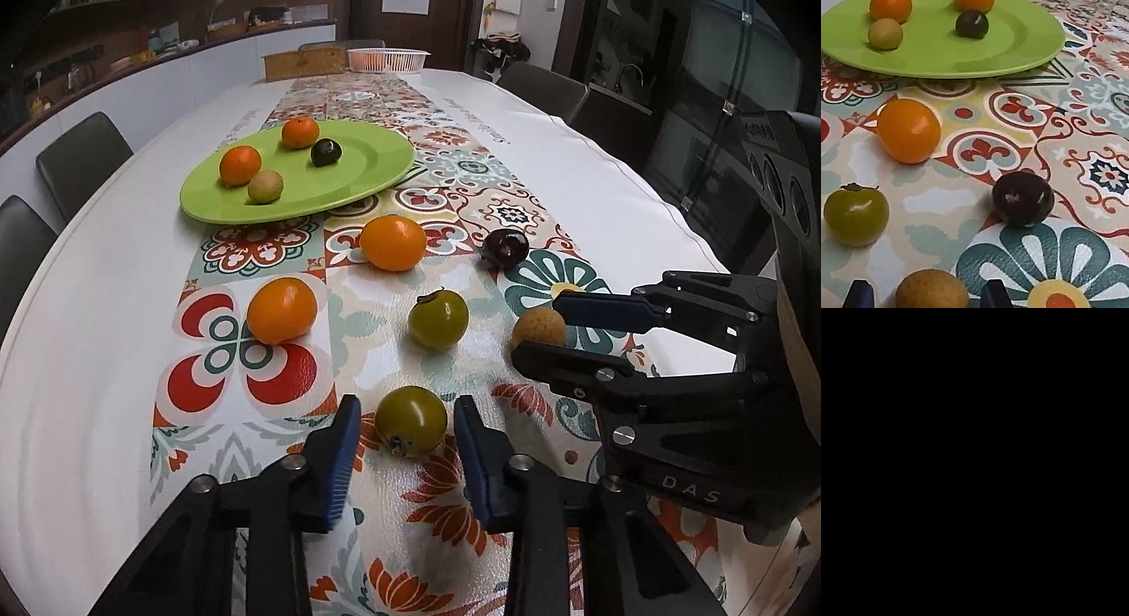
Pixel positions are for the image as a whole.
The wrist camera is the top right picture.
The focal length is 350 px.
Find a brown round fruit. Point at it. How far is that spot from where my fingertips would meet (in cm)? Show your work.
Where the fingertips would meet: pixel (930, 291), depth ≈ 12.9 cm
Brown round fruit: pixel (932, 302), depth ≈ 11.5 cm
Ahead = object depth - fingertip depth = 11.5 - 12.9 = -1.4 cm
Right of the fingertips ≈ 0.1 cm
Down from the fingertips ≈ 0.0 cm
Straight-line distance = √(ahead² + right² + down²) = √((-1.4)² + 0.1² + 0.0²) = 1.4 cm
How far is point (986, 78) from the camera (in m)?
0.245
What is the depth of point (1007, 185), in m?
0.155
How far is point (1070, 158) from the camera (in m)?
0.194
